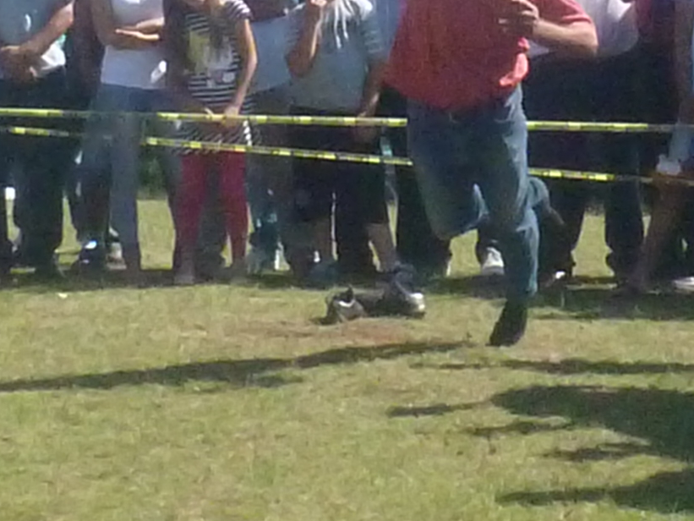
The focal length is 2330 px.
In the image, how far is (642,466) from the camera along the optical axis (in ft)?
25.9

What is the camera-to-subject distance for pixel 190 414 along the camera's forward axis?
8735 millimetres

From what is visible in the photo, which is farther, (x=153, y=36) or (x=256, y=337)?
(x=153, y=36)

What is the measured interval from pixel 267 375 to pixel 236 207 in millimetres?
3093

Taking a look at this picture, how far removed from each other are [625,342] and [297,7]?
125 inches

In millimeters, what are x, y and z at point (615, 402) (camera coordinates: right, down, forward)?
(1037, 545, 9003)

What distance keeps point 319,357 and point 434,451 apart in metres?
1.86

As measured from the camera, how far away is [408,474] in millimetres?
7743

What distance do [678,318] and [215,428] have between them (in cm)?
363

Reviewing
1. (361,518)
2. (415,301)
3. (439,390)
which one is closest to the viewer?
(361,518)

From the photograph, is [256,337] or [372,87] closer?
[256,337]

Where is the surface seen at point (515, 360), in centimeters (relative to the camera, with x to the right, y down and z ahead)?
(71, 42, 991)

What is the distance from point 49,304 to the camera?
11.5 meters

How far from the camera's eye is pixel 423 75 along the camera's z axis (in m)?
9.50

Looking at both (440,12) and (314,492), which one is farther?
(440,12)

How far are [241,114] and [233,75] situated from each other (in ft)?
0.72

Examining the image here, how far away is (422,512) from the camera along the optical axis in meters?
7.25

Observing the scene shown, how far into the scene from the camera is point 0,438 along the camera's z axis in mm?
8332

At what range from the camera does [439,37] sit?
9413 millimetres

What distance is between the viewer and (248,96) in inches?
499

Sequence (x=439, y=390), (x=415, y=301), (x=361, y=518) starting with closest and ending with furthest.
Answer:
(x=361, y=518), (x=439, y=390), (x=415, y=301)

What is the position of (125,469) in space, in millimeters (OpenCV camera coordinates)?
(-741, 698, 7848)

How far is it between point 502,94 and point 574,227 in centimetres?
350
